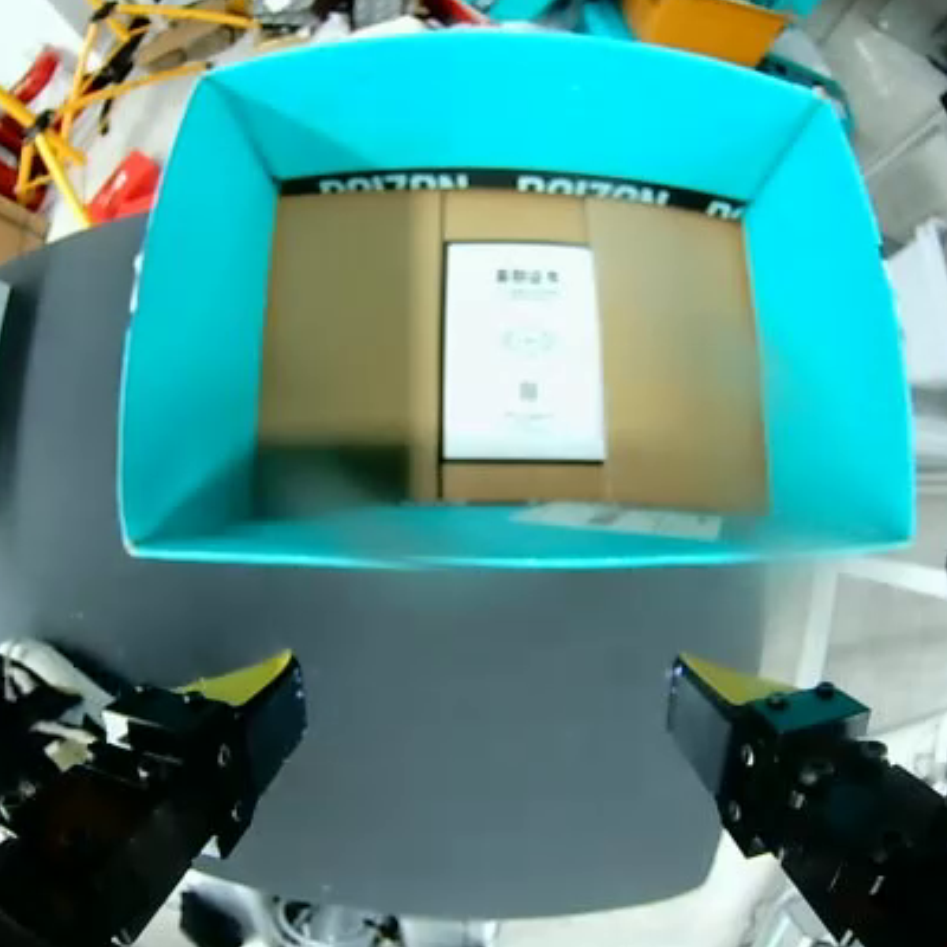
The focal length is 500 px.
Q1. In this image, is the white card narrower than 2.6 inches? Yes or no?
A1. No.

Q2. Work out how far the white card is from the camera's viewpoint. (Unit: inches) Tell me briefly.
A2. 13.6 inches.

